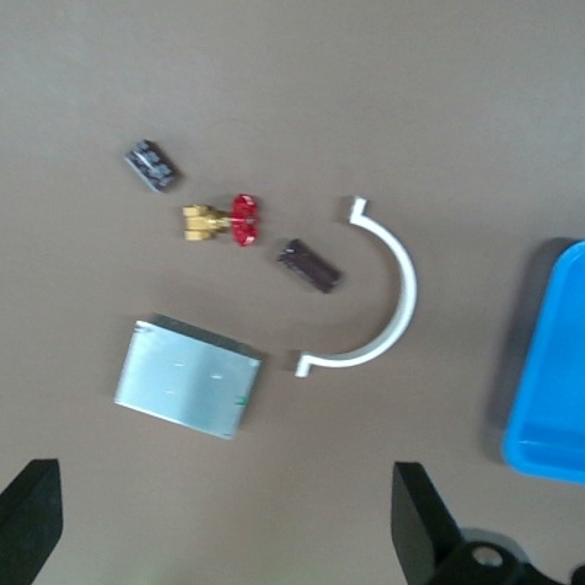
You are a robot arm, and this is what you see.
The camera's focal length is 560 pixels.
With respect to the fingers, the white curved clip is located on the right.
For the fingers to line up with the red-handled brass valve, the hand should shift 45 mm to the left.
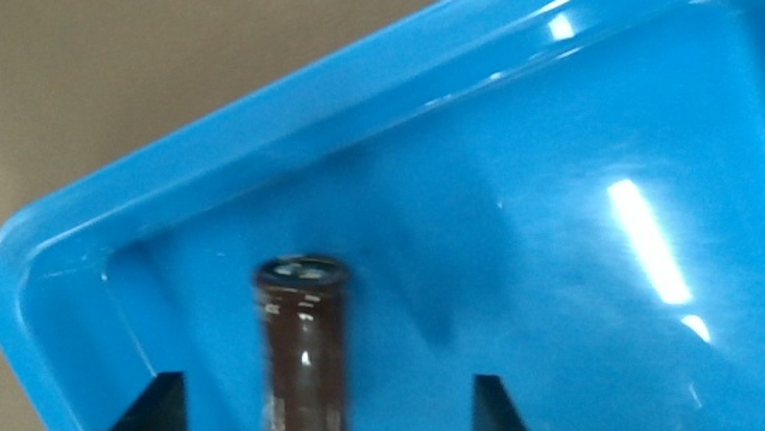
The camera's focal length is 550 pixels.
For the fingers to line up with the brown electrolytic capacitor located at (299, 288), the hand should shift 8 mm to the left.
